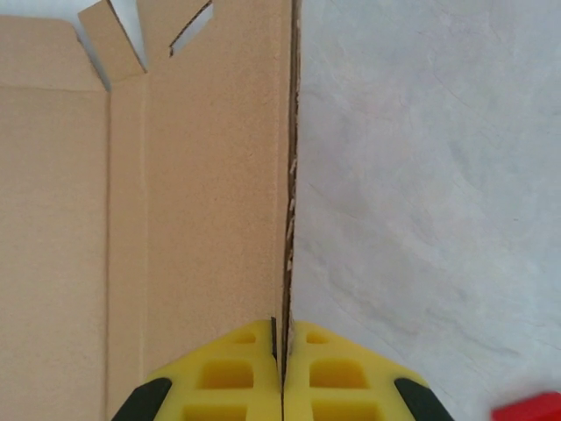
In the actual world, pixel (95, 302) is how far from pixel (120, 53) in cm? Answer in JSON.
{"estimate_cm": 20.2}
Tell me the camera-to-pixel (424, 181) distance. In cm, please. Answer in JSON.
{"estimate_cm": 29.4}
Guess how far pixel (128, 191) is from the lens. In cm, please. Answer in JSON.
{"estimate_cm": 27.8}
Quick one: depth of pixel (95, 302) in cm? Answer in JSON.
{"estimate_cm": 29.0}
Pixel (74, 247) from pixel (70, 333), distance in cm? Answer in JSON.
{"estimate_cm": 7.2}
